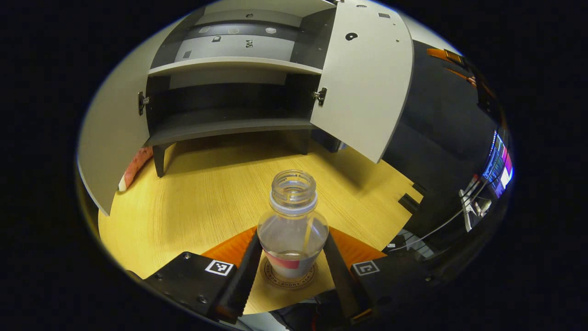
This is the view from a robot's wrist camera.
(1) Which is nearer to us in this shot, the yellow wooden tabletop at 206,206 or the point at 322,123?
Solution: The yellow wooden tabletop at 206,206, I think.
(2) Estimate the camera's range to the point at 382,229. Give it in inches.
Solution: Looks like 10.2 inches.
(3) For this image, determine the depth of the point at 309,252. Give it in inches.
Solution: Roughly 3.9 inches from the viewpoint.
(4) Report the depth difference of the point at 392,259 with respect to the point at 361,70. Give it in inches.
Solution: -6.4 inches.
